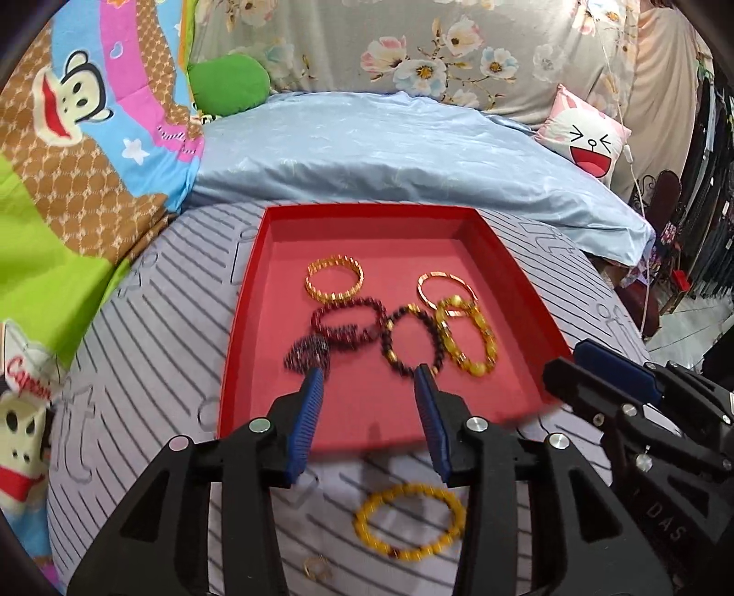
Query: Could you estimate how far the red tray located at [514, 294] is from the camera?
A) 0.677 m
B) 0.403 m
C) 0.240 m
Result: C) 0.240 m
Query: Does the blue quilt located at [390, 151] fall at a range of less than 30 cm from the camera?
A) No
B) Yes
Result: A) No
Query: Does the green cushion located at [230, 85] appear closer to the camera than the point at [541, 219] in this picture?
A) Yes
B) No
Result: B) No
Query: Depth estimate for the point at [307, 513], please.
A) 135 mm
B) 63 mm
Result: A) 135 mm
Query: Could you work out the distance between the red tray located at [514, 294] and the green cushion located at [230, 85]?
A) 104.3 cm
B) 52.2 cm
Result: A) 104.3 cm
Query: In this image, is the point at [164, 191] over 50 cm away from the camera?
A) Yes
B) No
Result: B) No
